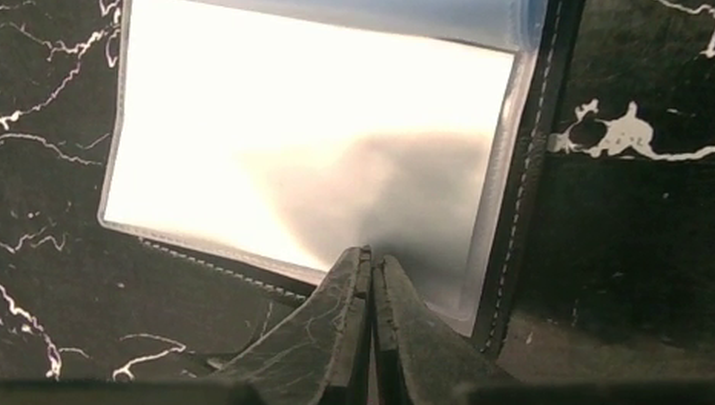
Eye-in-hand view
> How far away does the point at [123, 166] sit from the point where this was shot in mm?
179mm
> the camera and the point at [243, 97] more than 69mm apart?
yes
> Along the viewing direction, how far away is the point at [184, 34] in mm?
155mm
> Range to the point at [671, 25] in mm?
114mm
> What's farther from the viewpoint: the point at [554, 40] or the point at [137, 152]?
the point at [137, 152]
